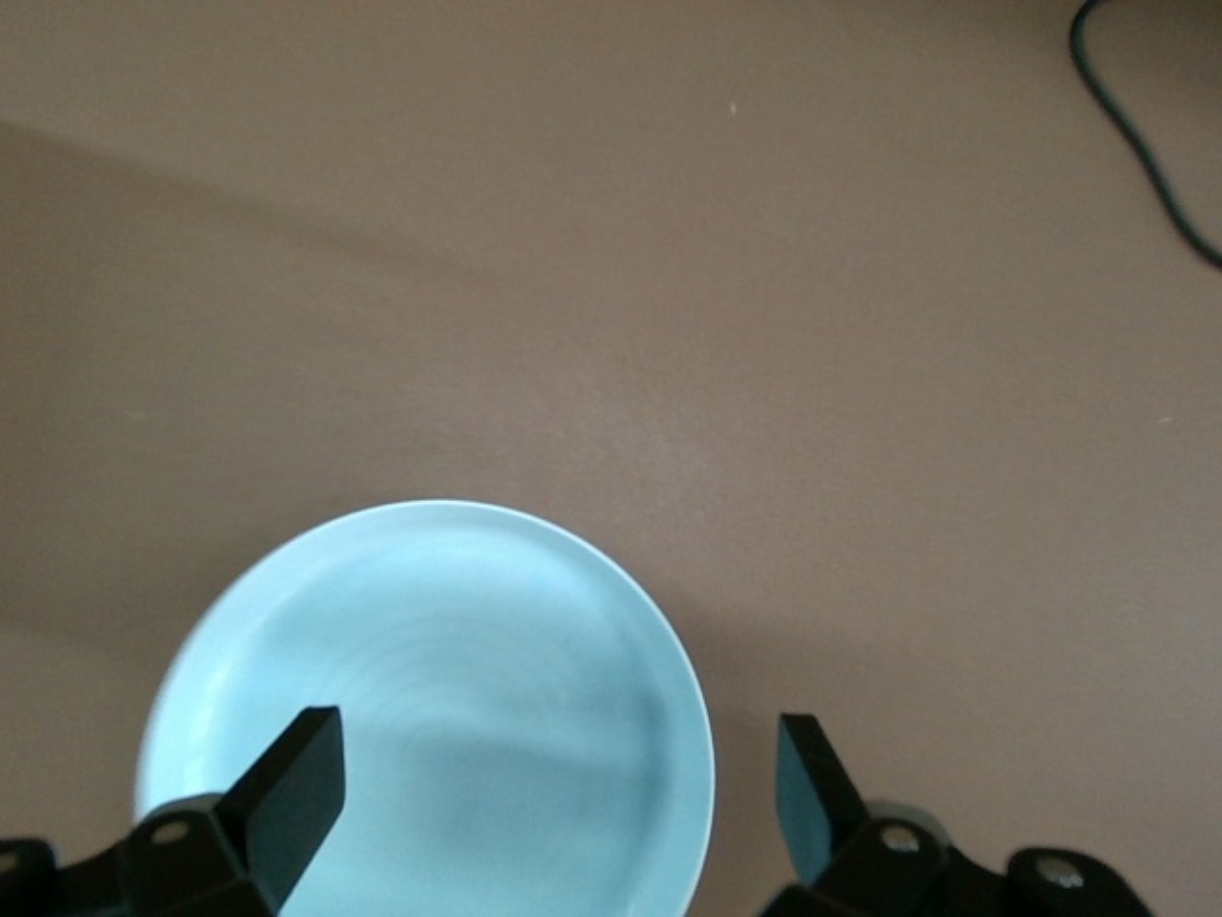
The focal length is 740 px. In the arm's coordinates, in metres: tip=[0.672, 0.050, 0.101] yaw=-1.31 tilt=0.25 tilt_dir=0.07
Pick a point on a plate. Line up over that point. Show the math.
Plate: pixel (510, 682)
Spot straight below the gripper: (570, 668)
Offset right in the image ≈ -0.021 m
Offset up in the image ≈ -0.005 m
Image right, in the arm's axes = (cos(yaw), sin(yaw)) = (cos(-1.31), sin(-1.31)) = (0.258, -0.966)
Image up, in the arm's axes = (-sin(yaw), cos(yaw)) = (0.966, 0.258)
Move = offset right × image right + offset up × image up = -0.021 × (0.258, -0.966) + (-0.005) × (0.966, 0.258) = (-0.010, 0.019) m
New position = tip + move = (0.672, 0.050) + (-0.010, 0.019) = (0.662, 0.069) m
Length of the move = √((-0.010)² + 0.019²) = 0.021 m
Lined up to begin with (within 0.02 m)? 0.021 ≥ 0.02, so no
